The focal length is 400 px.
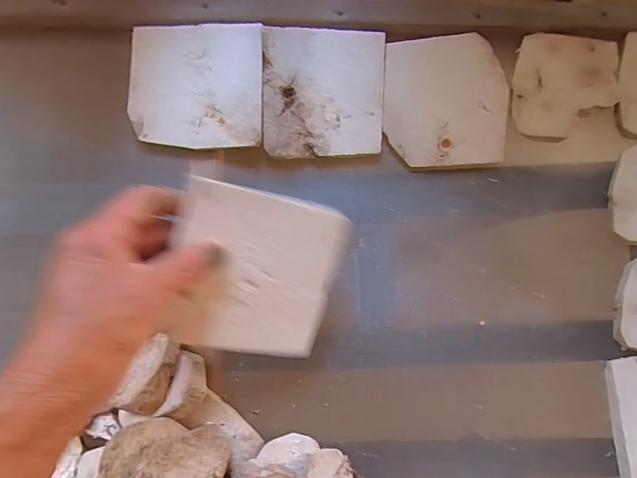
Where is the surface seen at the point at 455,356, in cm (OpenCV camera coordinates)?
(11.9, 10.2, 34.2)

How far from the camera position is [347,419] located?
0.336 meters

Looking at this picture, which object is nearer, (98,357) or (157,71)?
(98,357)

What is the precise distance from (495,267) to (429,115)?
0.151 meters

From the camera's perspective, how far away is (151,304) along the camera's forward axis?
21.7cm

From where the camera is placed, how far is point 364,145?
36.3 centimetres

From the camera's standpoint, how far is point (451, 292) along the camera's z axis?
352 millimetres

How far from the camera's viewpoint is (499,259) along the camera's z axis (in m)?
0.355

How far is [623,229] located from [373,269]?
8.84 inches

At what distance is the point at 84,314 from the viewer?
0.649ft

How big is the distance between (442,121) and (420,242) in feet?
0.372

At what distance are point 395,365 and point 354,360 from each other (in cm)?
3.6

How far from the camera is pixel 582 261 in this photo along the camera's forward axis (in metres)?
0.345

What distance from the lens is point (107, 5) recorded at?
35.5 cm

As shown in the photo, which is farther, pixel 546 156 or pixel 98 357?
pixel 546 156

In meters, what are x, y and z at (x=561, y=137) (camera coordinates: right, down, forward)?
(0.222, -0.092, 0.353)

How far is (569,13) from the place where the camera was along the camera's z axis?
34.3cm

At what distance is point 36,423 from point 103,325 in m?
0.046

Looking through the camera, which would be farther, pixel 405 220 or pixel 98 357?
pixel 405 220

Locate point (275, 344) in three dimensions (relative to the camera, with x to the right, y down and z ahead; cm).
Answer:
(-3.1, 7.7, 29.5)

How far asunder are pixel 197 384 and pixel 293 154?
0.668ft
